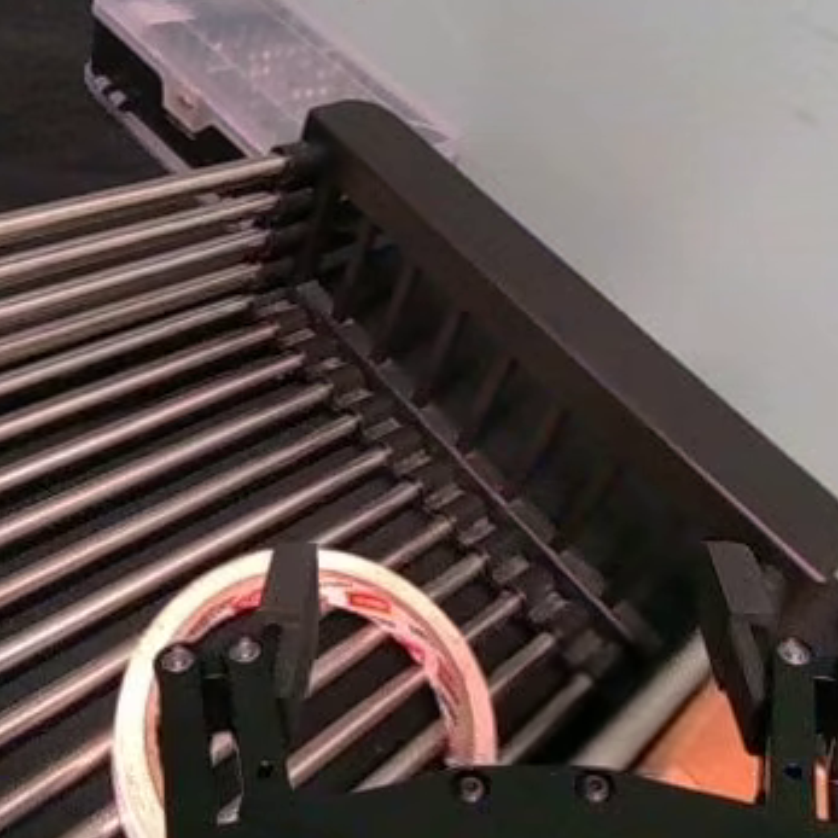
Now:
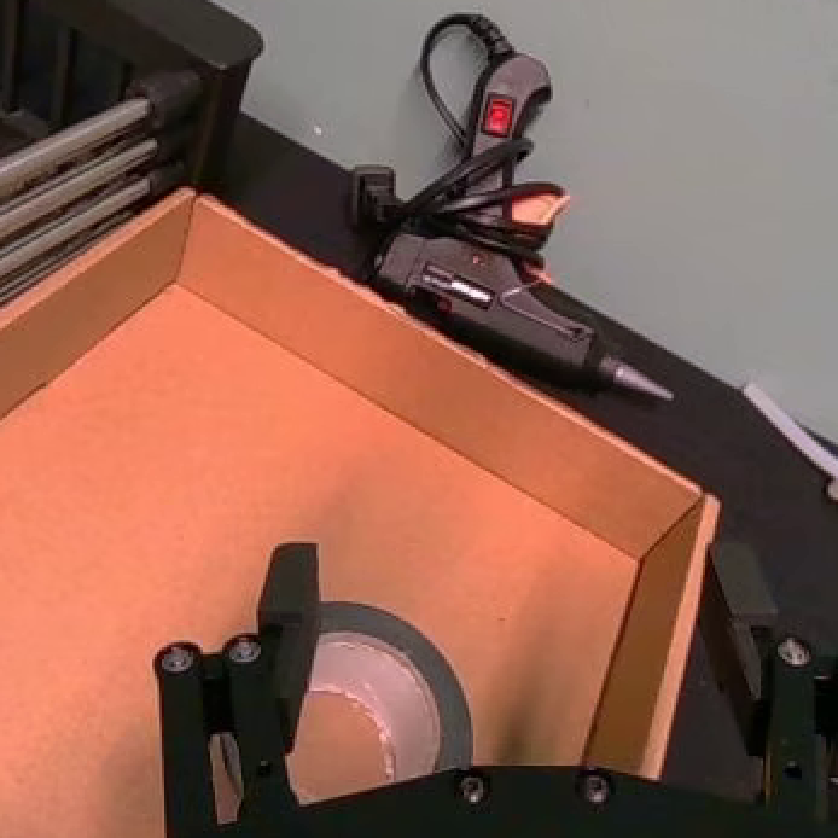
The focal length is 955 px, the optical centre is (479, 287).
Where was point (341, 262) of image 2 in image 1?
out of view
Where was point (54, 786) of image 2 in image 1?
out of view
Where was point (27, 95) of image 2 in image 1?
[531, 486]
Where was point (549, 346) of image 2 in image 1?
out of view
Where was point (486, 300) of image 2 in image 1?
out of view
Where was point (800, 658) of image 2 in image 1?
on the gripper
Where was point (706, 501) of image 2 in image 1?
out of view
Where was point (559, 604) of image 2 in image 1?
out of view
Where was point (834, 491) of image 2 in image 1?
out of view
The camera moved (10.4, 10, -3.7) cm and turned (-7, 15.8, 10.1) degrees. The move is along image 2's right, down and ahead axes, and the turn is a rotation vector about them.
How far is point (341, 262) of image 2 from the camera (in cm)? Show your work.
In image 1: out of view, so can't triangulate
Estimated depth ≈ 38.4 cm
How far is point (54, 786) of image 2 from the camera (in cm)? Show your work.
In image 1: out of view, so can't triangulate
Estimated depth ≈ 20.9 cm
